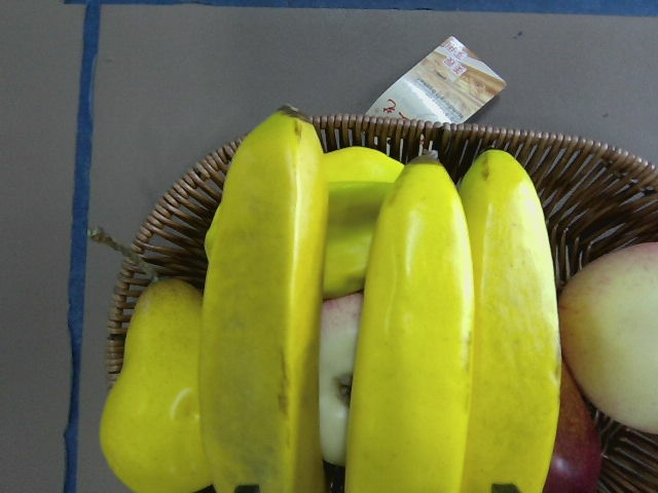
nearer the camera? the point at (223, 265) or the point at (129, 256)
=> The point at (223, 265)
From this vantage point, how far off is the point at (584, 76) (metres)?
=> Approximately 0.260 m
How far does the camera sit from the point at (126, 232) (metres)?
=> Approximately 0.275 m
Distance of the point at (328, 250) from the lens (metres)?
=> Approximately 0.200 m
